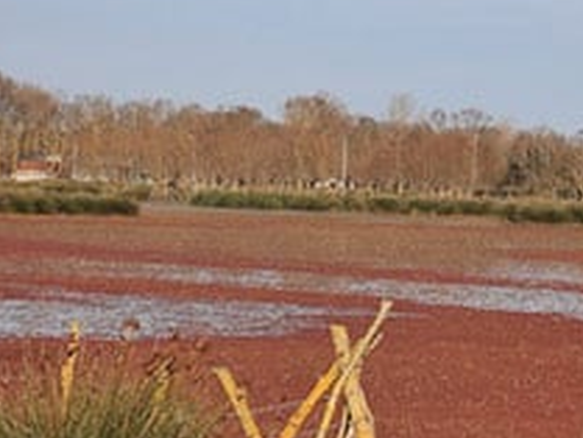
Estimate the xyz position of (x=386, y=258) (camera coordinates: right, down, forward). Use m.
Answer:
(2.92, 1.21, 60.54)

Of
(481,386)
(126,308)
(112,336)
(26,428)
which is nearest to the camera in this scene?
(26,428)

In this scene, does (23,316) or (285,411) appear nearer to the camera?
(285,411)

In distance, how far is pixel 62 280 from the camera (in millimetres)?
43567

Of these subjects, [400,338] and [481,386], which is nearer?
[481,386]

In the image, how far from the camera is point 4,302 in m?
36.3

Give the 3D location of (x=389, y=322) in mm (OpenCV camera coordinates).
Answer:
(1718, 1817, 34559)

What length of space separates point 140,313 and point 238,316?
1.74m

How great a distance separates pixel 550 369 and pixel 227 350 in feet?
15.5

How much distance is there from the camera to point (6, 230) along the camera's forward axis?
231ft

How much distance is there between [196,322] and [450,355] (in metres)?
6.66

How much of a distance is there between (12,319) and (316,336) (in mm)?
5109

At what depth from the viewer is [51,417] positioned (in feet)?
33.9

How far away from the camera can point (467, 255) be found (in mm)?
64646

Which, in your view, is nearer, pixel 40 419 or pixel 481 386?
pixel 40 419

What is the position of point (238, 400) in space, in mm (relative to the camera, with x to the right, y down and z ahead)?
(-320, 1098, 11901)

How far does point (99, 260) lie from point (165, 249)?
25.6ft

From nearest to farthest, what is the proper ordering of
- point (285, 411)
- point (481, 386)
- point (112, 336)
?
point (285, 411) → point (481, 386) → point (112, 336)

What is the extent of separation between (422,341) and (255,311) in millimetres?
6237

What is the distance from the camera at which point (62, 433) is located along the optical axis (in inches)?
402

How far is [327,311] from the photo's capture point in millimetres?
37110

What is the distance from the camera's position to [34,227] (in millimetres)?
73697

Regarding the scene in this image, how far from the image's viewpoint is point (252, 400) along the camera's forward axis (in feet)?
71.6
